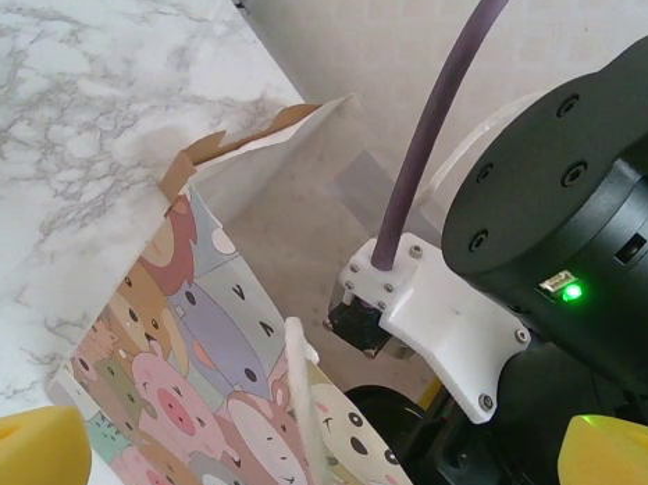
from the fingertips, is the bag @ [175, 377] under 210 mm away yes
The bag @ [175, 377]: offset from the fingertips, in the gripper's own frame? left 68 mm / down 90 mm / forward 120 mm
